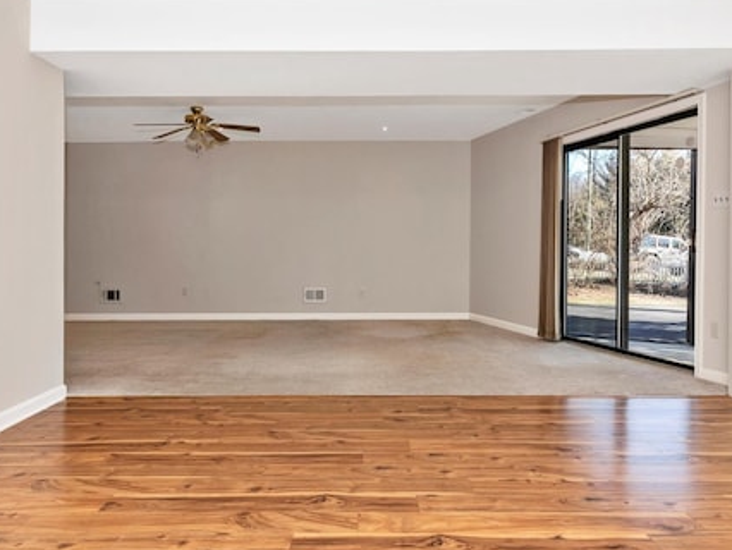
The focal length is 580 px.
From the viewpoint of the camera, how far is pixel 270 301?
8432 mm

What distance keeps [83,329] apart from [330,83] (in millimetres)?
5209

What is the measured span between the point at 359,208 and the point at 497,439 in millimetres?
5596

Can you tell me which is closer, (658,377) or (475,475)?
(475,475)

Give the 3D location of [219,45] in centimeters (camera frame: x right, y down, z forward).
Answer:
(-91, -142, 355)

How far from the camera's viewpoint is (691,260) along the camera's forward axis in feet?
16.9

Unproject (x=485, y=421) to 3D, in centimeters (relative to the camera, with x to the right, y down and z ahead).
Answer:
(71, 87, 343)

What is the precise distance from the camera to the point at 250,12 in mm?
3552

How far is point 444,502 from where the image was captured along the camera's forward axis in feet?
7.77

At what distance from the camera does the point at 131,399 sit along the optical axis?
4080 millimetres

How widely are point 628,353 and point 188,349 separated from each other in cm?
438

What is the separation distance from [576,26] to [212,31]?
7.39ft

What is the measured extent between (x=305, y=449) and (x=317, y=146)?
6000 mm

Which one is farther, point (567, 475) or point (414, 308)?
point (414, 308)

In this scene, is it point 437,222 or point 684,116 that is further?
point 437,222

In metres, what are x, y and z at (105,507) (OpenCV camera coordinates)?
(-1.04, 0.93, 2.38)

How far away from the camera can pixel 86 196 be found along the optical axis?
334 inches

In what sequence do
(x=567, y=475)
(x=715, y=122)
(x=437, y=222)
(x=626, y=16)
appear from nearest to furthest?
1. (x=567, y=475)
2. (x=626, y=16)
3. (x=715, y=122)
4. (x=437, y=222)

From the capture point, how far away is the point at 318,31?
353 centimetres

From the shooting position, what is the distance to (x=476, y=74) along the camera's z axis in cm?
394

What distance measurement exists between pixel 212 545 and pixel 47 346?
8.13 feet

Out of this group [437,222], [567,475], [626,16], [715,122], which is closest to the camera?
[567,475]

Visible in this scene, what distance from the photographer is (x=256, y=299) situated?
332 inches
